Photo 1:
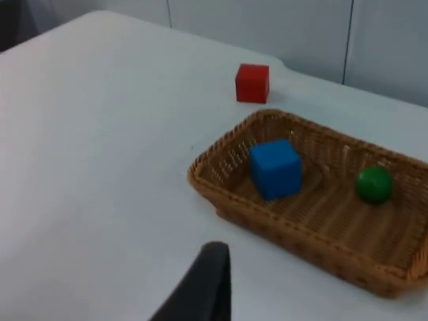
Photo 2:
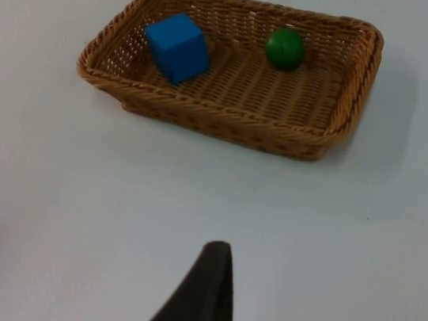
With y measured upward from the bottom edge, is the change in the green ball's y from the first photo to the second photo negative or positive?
positive
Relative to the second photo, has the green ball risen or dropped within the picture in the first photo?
dropped
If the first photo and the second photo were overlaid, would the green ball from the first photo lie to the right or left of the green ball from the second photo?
right
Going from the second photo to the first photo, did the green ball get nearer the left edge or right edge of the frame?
right edge
